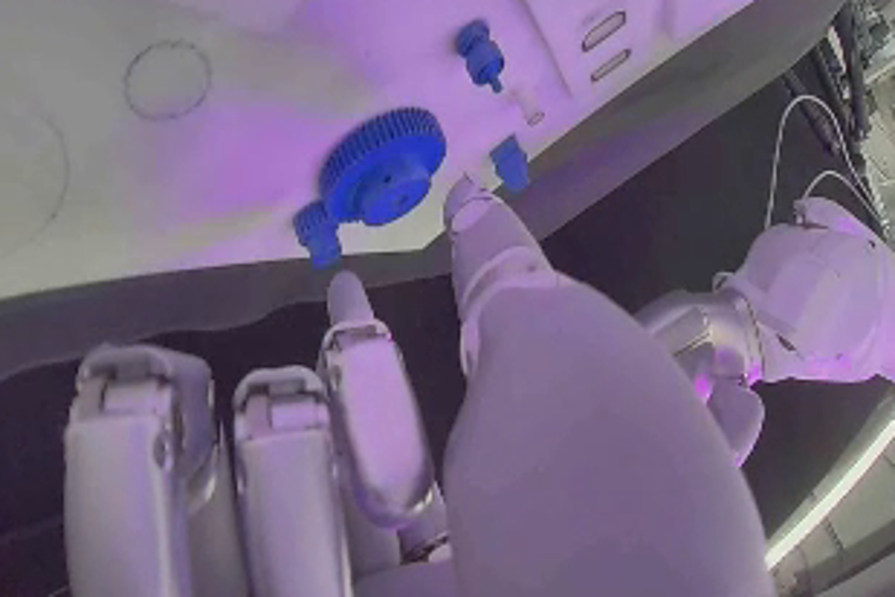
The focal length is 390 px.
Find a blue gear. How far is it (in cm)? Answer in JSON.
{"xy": [380, 169], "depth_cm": 15.5}
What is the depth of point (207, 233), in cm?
14.1
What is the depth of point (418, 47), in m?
0.122
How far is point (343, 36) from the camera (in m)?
0.100
